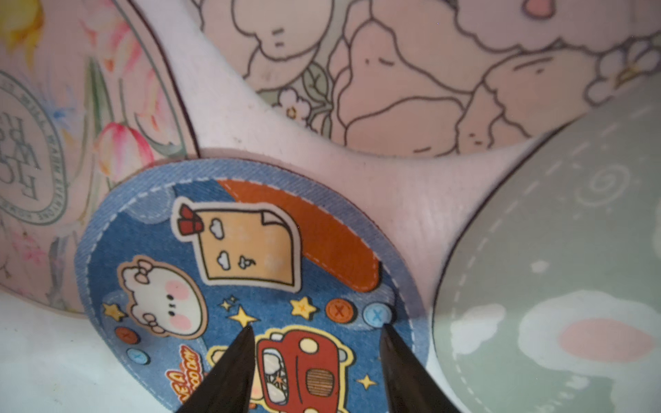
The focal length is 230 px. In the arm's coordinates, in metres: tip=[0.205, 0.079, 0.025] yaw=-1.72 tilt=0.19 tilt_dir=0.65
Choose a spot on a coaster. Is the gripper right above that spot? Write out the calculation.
Coaster: at (219, 245)
Spot straight below the gripper: (327, 304)
Offset right in the picture: about -0.052 m
Offset up in the picture: about 0.027 m
Picture right, in the arm's axes = (cos(yaw), sin(yaw)) = (cos(-1.72), sin(-1.72)) = (-0.149, -0.989)
Picture up, in the arm's axes = (-sin(yaw), cos(yaw)) = (0.989, -0.149)
Move = offset right * picture right + offset up * picture up = -0.052 * (-0.149, -0.989) + 0.027 * (0.989, -0.149) = (0.034, 0.047) m
Target = tip + move = (0.205, 0.079) + (0.034, 0.047) = (0.239, 0.126) m
Length of the move = sqrt(0.034^2 + 0.047^2) = 0.058 m
Lined up (within 0.02 m)? 0.058 >= 0.02, so no
